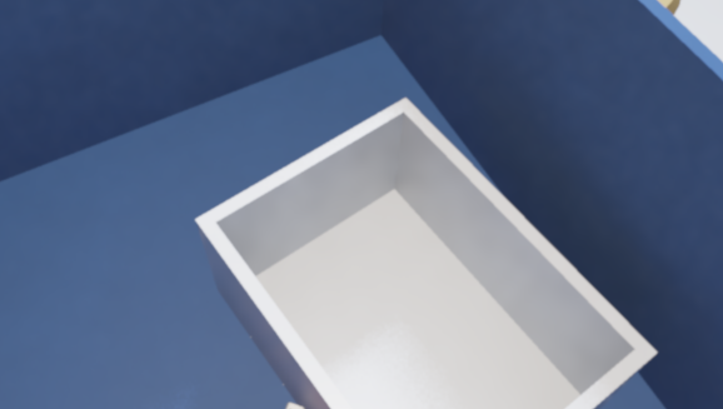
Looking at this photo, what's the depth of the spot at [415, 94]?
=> Around 44.6 centimeters.
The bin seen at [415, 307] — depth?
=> 37.1 centimeters from the camera.
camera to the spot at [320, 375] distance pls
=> The spot at [320, 375] sits about 28.2 centimeters away.
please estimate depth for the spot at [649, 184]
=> It's roughly 29.2 centimeters from the lens.
